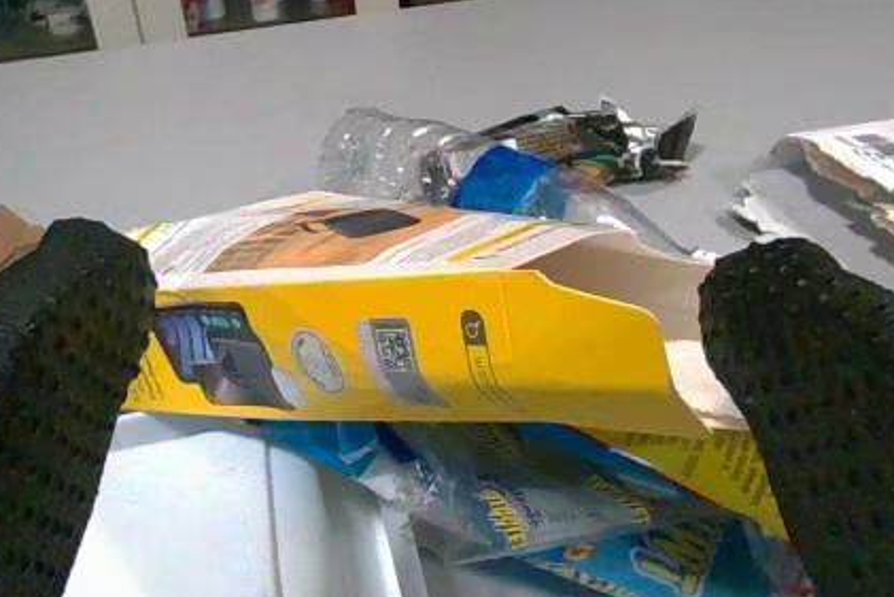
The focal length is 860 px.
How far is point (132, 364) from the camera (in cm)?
9.7
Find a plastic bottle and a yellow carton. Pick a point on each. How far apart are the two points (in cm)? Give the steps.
Plastic bottle: pixel (379, 154), depth ≈ 31.5 cm
Yellow carton: pixel (317, 306), depth ≈ 15.8 cm
Offset in the image plane ≈ 3.8 cm
Depth offset = 31.5 - 15.8 = 15.7 cm
Straight-line distance = sqrt(offset in the image plane^2 + depth offset^2) = sqrt(3.8^2 + 15.7^2) = 16.2 cm
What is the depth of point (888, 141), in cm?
32.9
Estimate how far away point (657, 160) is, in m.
0.366
